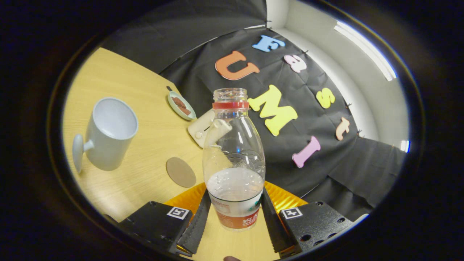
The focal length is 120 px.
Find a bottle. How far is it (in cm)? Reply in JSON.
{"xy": [234, 164], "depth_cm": 9.3}
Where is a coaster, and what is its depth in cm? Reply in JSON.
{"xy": [179, 170], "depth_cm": 28.4}
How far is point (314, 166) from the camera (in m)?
0.83
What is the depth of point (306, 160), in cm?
83.3
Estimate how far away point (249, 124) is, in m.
0.10
